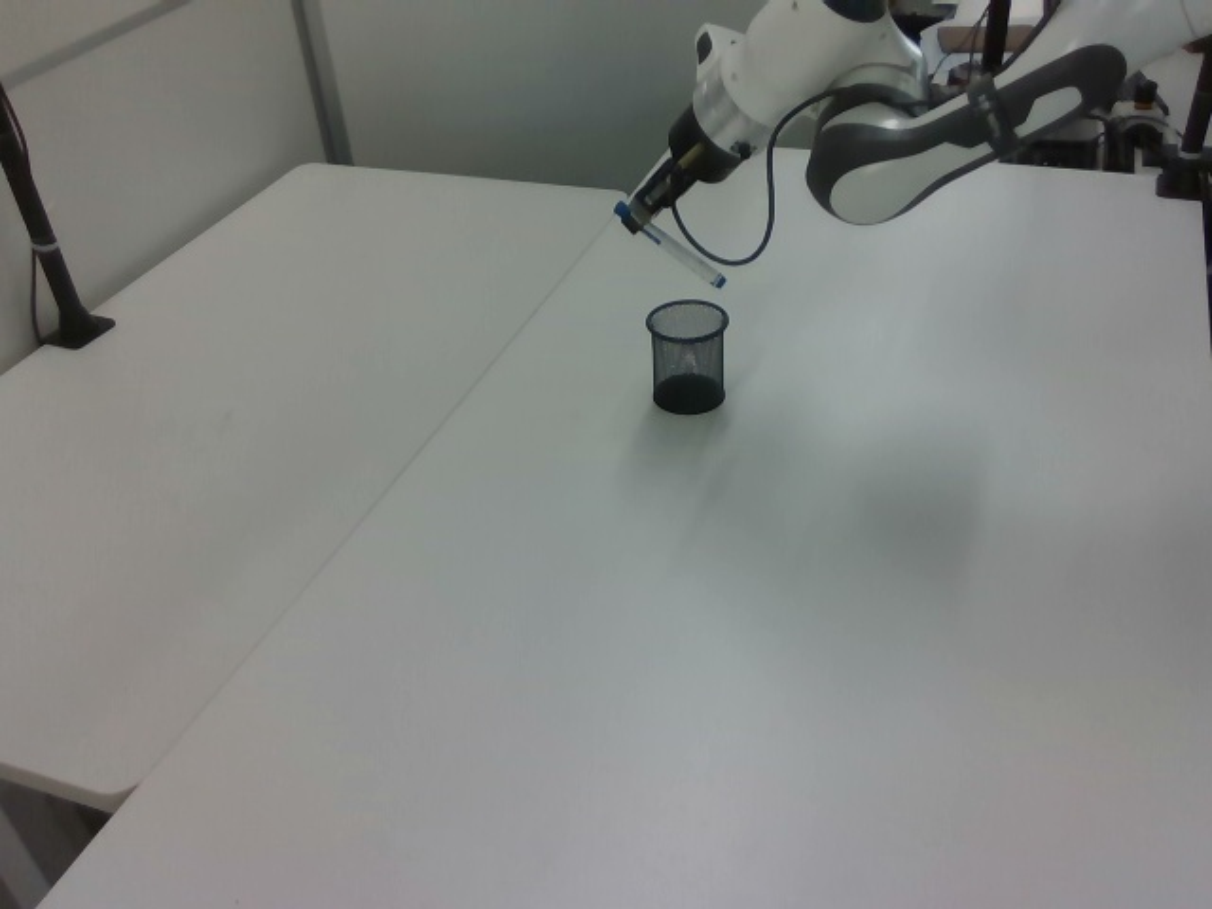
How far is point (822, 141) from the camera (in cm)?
98.3
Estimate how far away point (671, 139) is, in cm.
110.9
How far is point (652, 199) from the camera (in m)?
1.13
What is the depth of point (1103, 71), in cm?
87.8
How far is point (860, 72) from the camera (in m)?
0.99
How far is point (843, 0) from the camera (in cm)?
93.7
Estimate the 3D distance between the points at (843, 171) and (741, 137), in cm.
12.6
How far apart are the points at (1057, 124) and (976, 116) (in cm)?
6.7
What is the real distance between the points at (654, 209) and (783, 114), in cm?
16.3
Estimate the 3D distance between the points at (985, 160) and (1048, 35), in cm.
10.4
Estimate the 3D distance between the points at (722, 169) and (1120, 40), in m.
0.36
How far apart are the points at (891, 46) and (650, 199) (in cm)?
26.6
